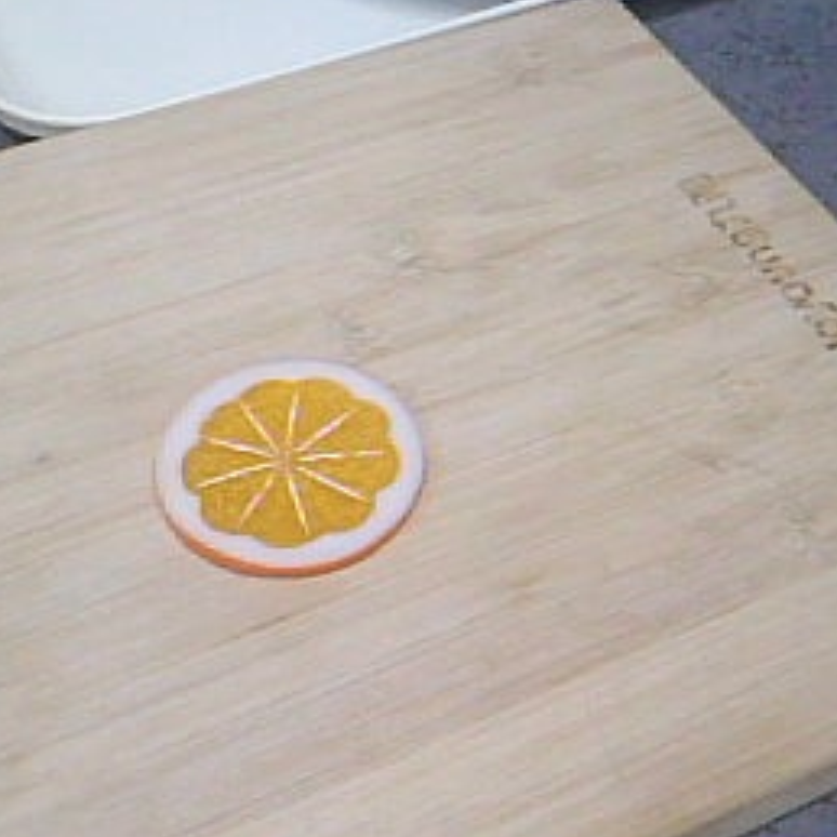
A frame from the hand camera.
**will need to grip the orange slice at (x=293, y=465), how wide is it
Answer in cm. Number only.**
5.7

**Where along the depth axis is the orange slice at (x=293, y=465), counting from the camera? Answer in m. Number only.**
0.340

